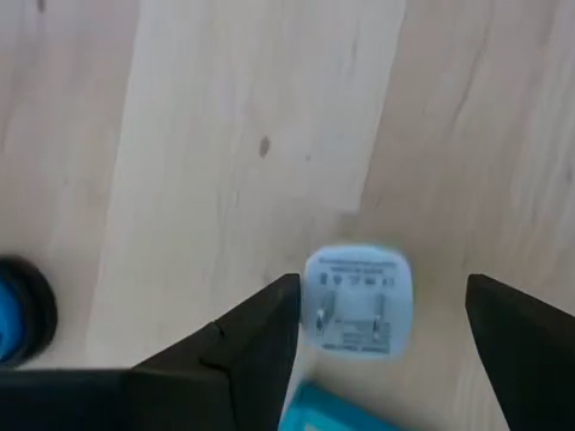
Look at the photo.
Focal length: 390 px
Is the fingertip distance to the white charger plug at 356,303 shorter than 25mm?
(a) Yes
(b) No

a

